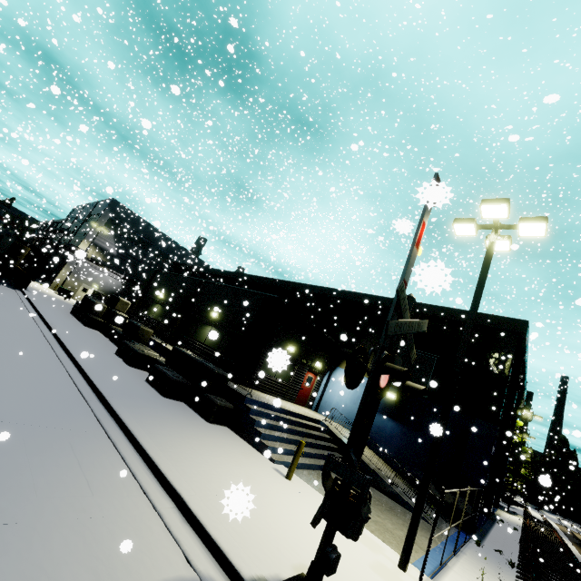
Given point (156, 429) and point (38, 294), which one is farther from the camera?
point (38, 294)

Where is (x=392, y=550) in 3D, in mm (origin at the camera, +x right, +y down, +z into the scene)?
(2656, 6764, 7555)

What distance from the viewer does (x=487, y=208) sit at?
8672mm

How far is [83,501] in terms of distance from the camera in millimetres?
4695

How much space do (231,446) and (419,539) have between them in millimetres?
6999

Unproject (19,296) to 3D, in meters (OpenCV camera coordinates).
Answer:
(-20.43, 0.44, 21.91)

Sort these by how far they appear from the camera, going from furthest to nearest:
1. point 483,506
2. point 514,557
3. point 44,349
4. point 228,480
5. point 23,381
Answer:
point 483,506 → point 514,557 → point 44,349 → point 23,381 → point 228,480

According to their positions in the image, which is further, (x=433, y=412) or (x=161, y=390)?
(x=433, y=412)

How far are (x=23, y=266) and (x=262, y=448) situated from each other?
3770 centimetres

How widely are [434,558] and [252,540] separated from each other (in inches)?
273

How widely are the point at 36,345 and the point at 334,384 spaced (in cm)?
1690

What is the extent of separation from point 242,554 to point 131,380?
945 cm

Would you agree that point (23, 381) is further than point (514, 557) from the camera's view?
No

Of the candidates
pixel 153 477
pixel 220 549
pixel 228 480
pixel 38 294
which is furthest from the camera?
pixel 38 294

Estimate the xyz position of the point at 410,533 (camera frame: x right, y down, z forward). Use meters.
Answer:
(2.88, 5.81, 6.95)

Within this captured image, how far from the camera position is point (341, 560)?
19.6 ft

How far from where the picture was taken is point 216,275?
35.3 meters

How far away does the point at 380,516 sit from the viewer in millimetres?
10094

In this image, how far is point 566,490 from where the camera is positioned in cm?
7381

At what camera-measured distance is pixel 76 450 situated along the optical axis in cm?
600

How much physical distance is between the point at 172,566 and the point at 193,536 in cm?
70

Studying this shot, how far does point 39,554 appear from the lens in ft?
11.6

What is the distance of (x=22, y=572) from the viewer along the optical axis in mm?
3238
